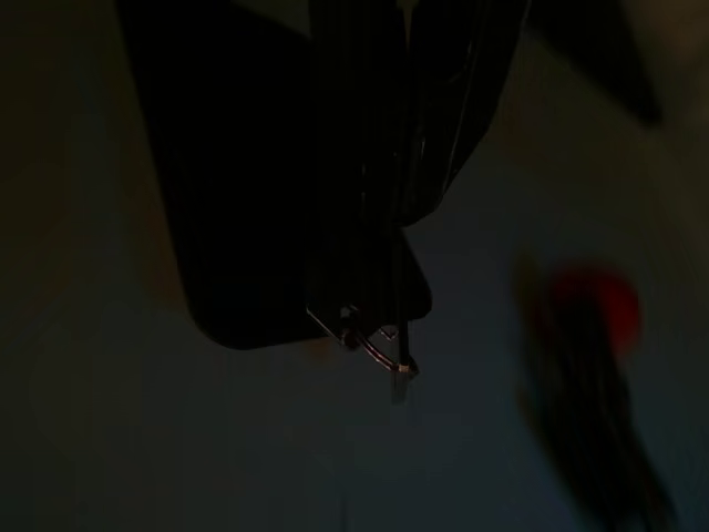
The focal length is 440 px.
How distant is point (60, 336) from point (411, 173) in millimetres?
80

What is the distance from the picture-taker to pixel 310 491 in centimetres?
11.1

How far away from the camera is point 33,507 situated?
0.258 ft

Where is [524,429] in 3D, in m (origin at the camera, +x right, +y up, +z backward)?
(0.066, -0.061, -0.170)

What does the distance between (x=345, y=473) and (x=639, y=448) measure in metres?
0.12

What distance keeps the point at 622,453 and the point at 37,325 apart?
185 millimetres

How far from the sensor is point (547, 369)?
0.593 ft

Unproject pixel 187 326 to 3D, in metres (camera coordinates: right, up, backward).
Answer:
(-0.040, -0.013, -0.106)

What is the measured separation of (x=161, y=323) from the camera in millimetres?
103

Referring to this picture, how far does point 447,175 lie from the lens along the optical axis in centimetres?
7.2

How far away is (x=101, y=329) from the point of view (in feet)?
0.32

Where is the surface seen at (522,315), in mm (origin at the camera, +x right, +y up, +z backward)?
(76, -19, -198)

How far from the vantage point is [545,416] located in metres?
0.18

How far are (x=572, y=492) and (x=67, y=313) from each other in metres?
0.18

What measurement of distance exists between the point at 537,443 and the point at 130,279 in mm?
156

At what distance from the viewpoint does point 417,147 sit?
0.07 m

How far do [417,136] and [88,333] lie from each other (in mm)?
81

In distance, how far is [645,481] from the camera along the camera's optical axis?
0.15 m
